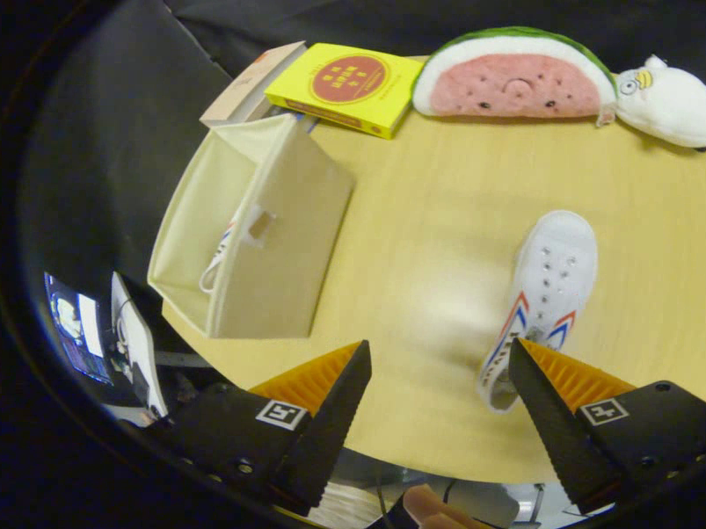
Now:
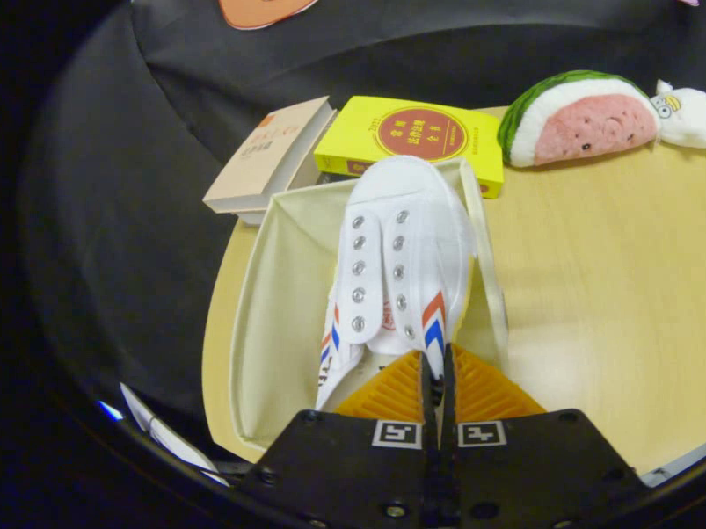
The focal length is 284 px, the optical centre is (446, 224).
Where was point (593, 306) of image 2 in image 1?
[671, 327]
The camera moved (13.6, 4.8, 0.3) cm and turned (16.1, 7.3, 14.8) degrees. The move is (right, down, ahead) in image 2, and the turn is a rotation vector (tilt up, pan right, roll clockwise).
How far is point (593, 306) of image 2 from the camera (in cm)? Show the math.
Same point in image 1: (671, 327)
Lens distortion: too large to triangulate
Depth: about 21.9 cm
